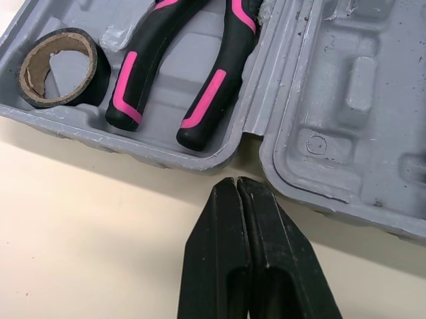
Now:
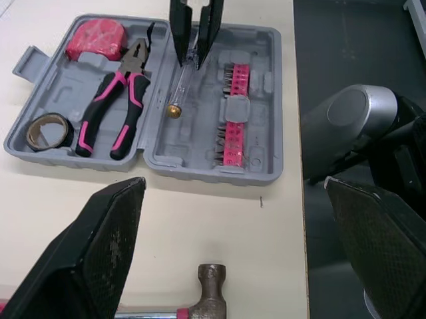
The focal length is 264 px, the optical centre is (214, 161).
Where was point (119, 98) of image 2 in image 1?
[205, 10]
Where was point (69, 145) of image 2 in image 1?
[97, 103]
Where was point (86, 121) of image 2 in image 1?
[133, 53]
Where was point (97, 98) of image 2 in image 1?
[161, 4]
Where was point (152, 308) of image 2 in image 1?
out of view
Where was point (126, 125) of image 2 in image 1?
[220, 72]
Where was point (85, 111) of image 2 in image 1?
[134, 30]
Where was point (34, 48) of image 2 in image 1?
out of view
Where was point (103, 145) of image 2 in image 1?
[164, 108]
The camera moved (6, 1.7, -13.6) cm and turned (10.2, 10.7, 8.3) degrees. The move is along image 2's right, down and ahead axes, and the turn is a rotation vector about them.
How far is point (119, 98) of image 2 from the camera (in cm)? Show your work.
Same point in image 1: (205, 10)
Lens distortion: small
Without the rotation = (205, 10) rotated by (-10.2, -10.7, -8.3) degrees = (140, 70)
Shift in y = 70 - 98 = -28 px
Pixels from centre = 70 - 161 = -91 px
Depth = (focal length * move down - pixels from centre * move ahead) / shift = (264 * 1.7 - (-91) * (-13.6)) / (-28) = (448.8 - 1237.6) / (-28) = -788.8 / (-28) = 28.2 cm
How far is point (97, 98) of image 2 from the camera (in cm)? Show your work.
Same point in image 1: (161, 4)
Lens distortion: small
Without the rotation = (161, 4) rotated by (-10.2, -10.7, -8.3) degrees = (95, 67)
Shift in y = 67 - 98 = -31 px
Pixels from centre = 67 - 161 = -94 px
Depth = (focal length * move down - pixels from centre * move ahead) / shift = (264 * 1.7 - (-94) * (-13.6)) / (-31) = (448.8 - 1278.4) / (-31) = -829.6 / (-31) = 26.8 cm
